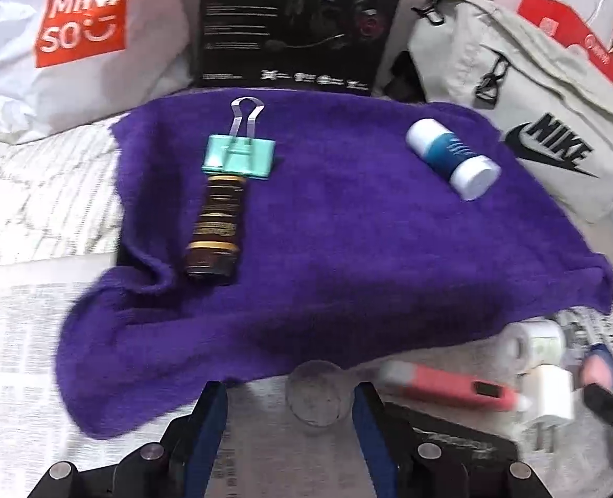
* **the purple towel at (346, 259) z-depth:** 17.2 cm
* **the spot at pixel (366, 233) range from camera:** 18.9 cm
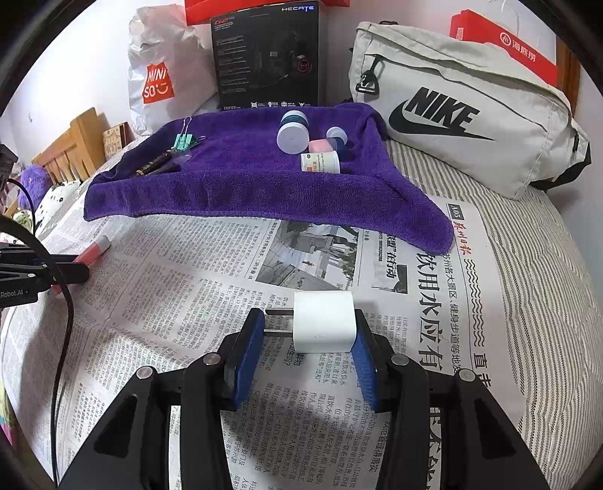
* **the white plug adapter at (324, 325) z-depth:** 10.0 cm
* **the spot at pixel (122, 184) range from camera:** 17.6 cm
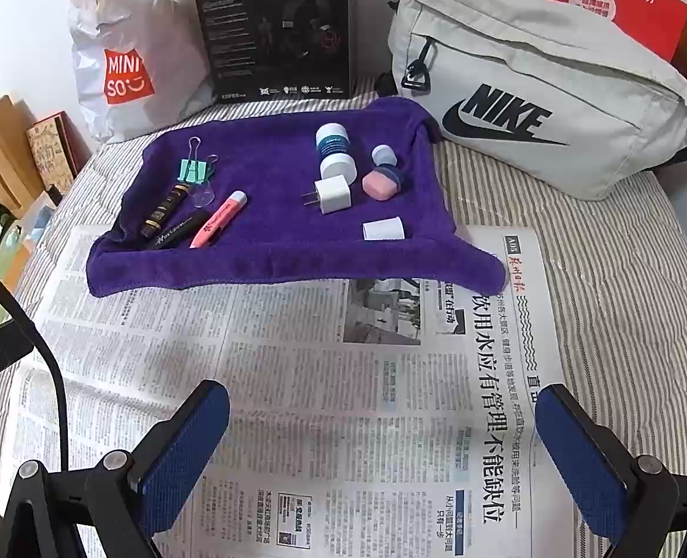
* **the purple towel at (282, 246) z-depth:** 28.5 cm
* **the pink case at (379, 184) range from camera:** 34.0 cm
